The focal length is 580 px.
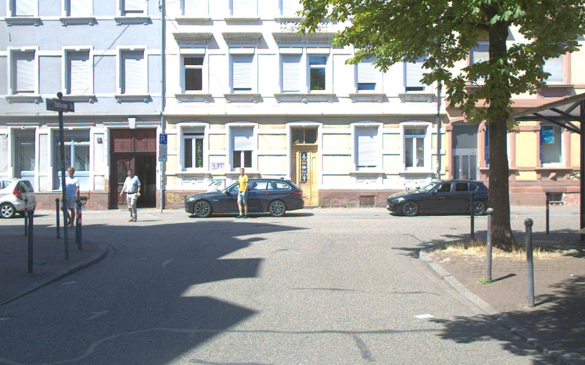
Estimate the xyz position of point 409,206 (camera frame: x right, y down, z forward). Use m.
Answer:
(4.70, 0.91, 23.20)

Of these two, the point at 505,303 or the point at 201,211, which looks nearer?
the point at 505,303

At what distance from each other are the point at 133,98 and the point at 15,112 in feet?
18.9

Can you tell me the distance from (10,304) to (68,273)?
221 cm

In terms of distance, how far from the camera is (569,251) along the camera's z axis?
33.2 feet

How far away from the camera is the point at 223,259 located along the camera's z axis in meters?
11.0

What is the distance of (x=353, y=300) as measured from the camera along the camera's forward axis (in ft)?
24.5

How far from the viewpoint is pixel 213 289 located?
318 inches

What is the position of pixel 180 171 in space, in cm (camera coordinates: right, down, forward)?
(-540, -52, 2774)

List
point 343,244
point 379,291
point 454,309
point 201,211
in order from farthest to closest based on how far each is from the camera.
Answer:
1. point 201,211
2. point 343,244
3. point 379,291
4. point 454,309

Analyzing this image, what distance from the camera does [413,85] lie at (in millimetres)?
27972

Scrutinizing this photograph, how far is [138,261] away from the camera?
11038 millimetres

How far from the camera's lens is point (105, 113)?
27.6m

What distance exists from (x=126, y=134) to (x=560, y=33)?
21515 mm

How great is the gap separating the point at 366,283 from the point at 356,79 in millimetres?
20425

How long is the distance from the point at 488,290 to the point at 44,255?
27.5ft

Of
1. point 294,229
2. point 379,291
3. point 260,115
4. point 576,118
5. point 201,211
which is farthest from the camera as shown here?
point 260,115

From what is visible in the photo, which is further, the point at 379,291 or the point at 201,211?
the point at 201,211

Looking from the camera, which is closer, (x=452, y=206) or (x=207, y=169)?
(x=452, y=206)

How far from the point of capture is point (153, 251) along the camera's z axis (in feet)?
40.9

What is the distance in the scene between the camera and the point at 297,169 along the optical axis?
28090 millimetres

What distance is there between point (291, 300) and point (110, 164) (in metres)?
22.4

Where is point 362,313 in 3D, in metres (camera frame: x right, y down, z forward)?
(0.80, 1.43, 6.62)
